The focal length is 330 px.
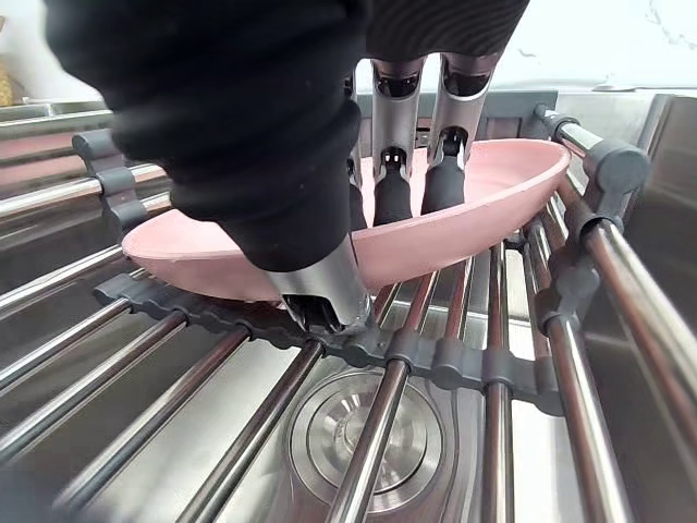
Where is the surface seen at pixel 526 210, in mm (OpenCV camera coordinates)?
(56, -19, 99)

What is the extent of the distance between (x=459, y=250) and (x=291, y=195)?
0.061 metres

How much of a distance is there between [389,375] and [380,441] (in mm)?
24

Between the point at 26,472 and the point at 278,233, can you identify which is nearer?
the point at 278,233

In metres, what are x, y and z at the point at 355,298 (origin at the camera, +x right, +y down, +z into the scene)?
(0.004, 0.006, 0.088)

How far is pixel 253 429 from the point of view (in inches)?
3.47

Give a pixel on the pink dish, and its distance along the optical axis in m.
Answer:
(496, 201), 0.090 m

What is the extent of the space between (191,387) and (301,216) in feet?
0.267

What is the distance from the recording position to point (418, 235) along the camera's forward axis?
89 mm

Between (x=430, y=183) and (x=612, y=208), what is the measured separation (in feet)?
0.243

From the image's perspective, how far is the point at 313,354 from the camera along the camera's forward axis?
0.116m

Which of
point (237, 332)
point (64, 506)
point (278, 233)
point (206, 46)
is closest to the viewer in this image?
point (206, 46)

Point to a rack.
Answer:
[463, 365]

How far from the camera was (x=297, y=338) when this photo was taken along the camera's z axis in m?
0.129

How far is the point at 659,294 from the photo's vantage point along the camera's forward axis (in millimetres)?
61

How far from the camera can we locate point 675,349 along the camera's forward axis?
0.050 meters

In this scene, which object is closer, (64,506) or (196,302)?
(64,506)

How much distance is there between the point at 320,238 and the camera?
0.221 feet

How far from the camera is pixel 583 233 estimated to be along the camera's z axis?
0.093 meters
